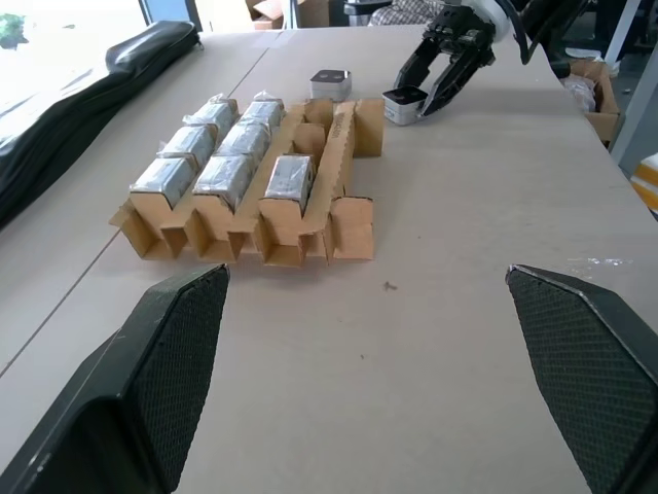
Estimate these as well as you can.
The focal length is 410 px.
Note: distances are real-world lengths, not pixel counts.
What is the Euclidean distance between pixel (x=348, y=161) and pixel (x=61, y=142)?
275 mm.

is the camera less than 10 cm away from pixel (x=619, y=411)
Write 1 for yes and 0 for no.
1

